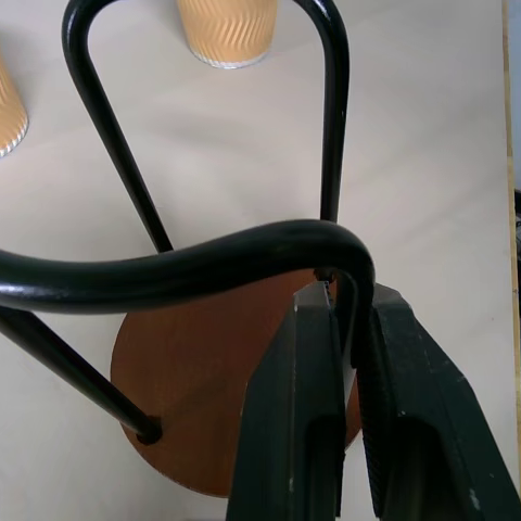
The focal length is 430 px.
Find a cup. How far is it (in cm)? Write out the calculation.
Location: (227, 32)
Opposite edges: (186, 34), (272, 34)
Size in the image = 272 - 186 = 86 px
Physical size: about 5.2 cm
Distance from the camera = focal length * physical size / size in the image = 430 * 5.2 / 86 = 26.0 cm
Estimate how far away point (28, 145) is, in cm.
22.8
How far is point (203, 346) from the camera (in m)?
0.173
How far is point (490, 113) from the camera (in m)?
0.264
